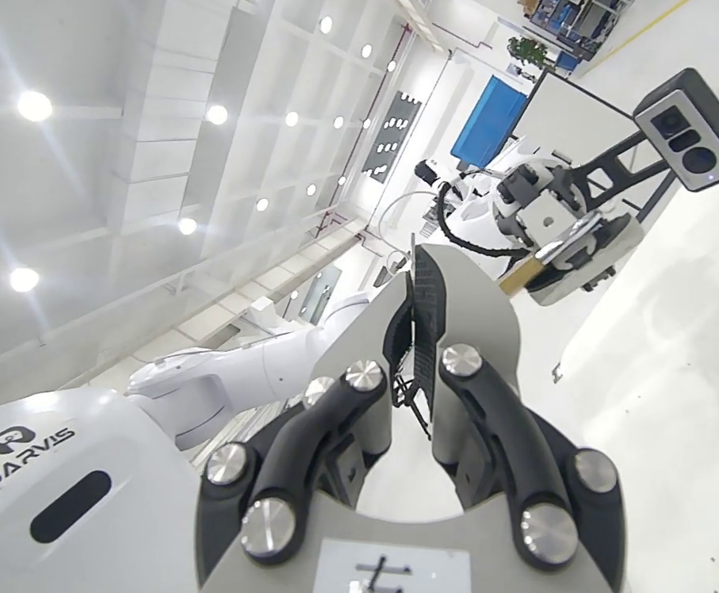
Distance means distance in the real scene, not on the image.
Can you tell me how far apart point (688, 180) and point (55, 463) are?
52.4 cm

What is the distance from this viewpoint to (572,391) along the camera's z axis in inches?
19.80

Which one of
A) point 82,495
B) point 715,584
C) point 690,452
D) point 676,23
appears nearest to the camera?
point 715,584

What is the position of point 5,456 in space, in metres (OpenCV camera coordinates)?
(-0.300, 0.135, 0.327)

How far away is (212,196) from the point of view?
14.557 ft

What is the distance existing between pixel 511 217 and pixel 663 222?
401mm

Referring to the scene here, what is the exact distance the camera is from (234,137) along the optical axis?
419.2 cm

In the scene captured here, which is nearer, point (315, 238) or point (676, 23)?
point (676, 23)

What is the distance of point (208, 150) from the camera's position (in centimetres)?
410.4

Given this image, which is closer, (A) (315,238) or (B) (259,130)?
(B) (259,130)

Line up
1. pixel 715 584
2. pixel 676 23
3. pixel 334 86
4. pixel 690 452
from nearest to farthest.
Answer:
pixel 715 584 → pixel 690 452 → pixel 676 23 → pixel 334 86

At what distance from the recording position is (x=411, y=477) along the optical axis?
10.573 ft

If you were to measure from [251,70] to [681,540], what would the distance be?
179.03 inches

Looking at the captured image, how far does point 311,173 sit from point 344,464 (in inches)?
250.78

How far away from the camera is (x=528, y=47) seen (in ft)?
16.17

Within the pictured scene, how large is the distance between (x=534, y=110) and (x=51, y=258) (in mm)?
3951

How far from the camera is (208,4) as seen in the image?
10.027 feet

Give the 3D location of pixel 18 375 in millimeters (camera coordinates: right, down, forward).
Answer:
(-3224, 747, 3685)

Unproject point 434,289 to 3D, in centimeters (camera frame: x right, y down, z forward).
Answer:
(2.1, -0.2, 10.7)

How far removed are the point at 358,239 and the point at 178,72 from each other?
376.9cm

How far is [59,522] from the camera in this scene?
1.032 ft

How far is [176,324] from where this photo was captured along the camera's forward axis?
17.255ft

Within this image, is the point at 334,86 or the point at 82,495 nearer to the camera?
the point at 82,495
